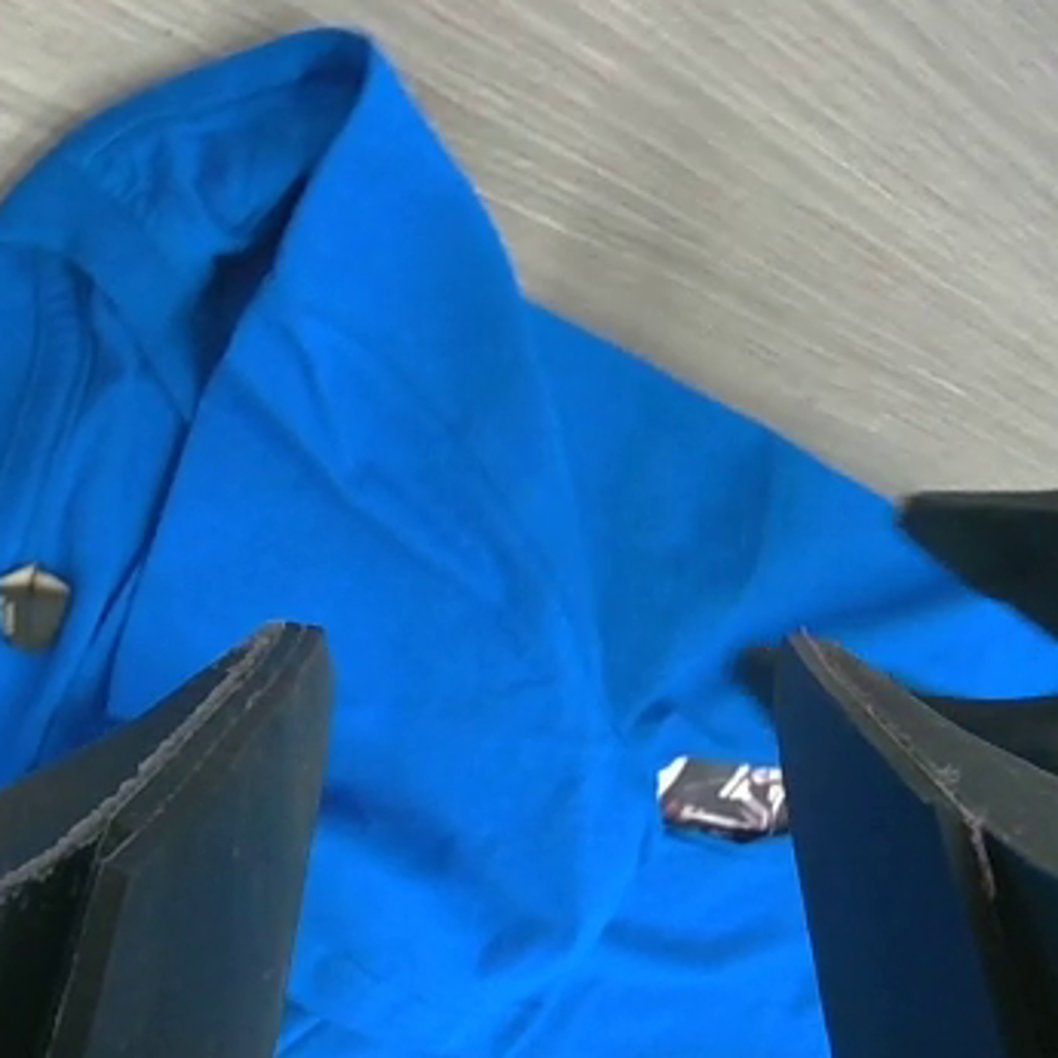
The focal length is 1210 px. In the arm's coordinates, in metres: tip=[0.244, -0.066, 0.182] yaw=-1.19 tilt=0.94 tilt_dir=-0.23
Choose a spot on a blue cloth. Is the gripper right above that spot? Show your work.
Blue cloth: pixel (262, 391)
Where the gripper would land: (121, 500)
Gap right in the image ≈ 0.027 m
Gap up in the image ≈ 0.025 m
Image right, in the arm's axes = (cos(yaw), sin(yaw)) = (cos(-1.19), sin(-1.19)) = (0.372, -0.928)
Image up, in the arm's axes = (-sin(yaw), cos(yaw)) = (0.928, 0.372)
Move = gap right · image right + gap up · image up = 0.027 · (0.372, -0.928) + 0.025 · (0.928, 0.372) = (0.033, -0.016) m
Target = tip + move = (0.244, -0.066) + (0.033, -0.016) = (0.277, -0.082) m
Distance to move = √(0.033² + (-0.016)²) = 0.037 m
Lined up (within 0.02 m)? 0.037 ≥ 0.02, so no
